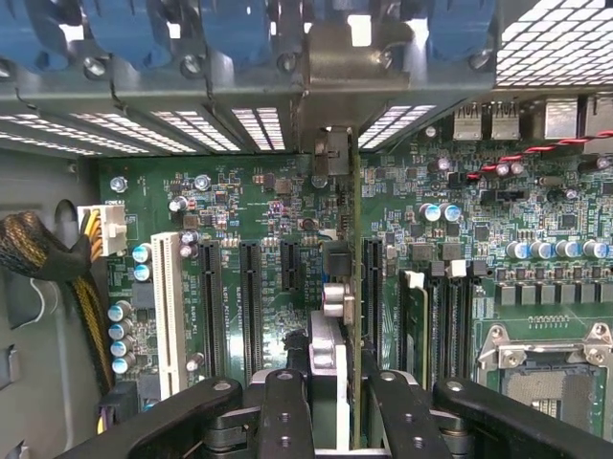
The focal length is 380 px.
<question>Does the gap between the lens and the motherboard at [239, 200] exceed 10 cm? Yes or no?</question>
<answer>yes</answer>
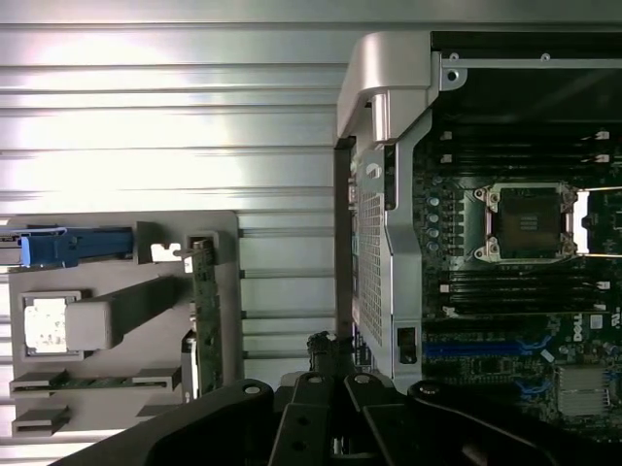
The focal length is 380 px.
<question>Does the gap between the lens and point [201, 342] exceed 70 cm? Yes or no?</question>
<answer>no</answer>
